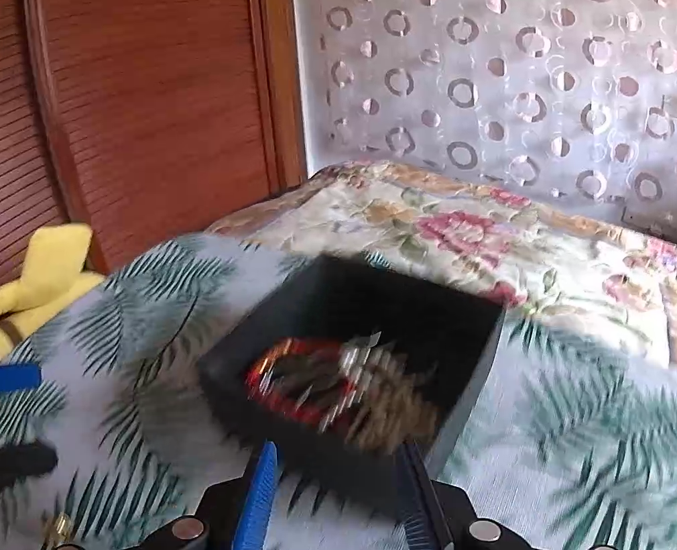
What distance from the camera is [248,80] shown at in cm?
118.1

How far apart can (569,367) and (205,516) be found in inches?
10.14

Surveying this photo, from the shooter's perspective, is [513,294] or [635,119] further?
[635,119]

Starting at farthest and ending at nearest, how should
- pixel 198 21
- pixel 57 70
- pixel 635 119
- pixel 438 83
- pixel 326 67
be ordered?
pixel 326 67
pixel 438 83
pixel 635 119
pixel 198 21
pixel 57 70

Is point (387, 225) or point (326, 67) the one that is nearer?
point (387, 225)

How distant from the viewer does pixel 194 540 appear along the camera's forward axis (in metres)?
0.07

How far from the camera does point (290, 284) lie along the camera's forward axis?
256 mm

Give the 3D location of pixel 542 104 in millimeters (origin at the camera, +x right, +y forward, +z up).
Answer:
(921, 1630, 823)

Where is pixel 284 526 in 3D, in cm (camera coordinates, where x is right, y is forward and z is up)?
(-2.7, 17.3, -12.1)

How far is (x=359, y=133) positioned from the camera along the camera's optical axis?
219.2cm

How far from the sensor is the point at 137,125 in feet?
2.92

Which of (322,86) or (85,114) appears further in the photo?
(322,86)

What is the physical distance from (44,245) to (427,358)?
1.926 feet

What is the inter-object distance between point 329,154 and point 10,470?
7.740 feet

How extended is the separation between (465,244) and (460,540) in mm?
994

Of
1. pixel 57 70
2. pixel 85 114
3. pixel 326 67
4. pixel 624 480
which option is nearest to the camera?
pixel 624 480

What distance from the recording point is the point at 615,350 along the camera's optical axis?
0.851 feet

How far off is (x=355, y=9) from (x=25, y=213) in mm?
1827

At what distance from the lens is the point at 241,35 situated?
1.09 meters

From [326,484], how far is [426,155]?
2074 mm

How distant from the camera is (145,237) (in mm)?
991

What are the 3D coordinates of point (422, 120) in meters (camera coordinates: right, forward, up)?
(0.421, 1.984, 0.802)

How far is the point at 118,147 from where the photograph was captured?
858 millimetres
